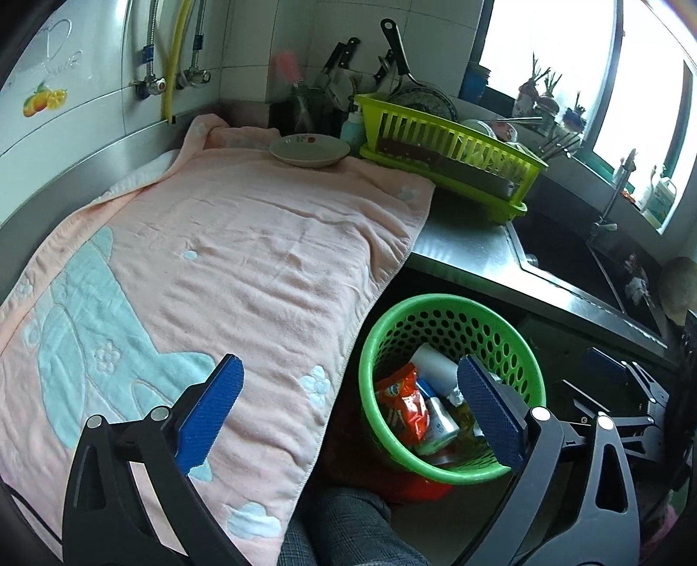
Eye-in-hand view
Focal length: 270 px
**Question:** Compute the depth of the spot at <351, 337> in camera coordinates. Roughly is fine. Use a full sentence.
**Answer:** The distance between the camera and the spot at <351, 337> comes out to 12 in.

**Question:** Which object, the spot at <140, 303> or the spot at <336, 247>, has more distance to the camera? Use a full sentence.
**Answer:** When the spot at <140, 303> and the spot at <336, 247> are compared by camera distance, the farther is the spot at <336, 247>.

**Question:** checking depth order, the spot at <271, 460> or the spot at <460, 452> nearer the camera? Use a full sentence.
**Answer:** In this photo, of the spot at <271, 460> and the spot at <460, 452>, the one closer to the camera is the spot at <271, 460>.

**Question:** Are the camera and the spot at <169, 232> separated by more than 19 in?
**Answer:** No

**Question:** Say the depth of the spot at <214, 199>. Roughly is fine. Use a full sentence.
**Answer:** The spot at <214, 199> has a depth from the camera of 16 in.

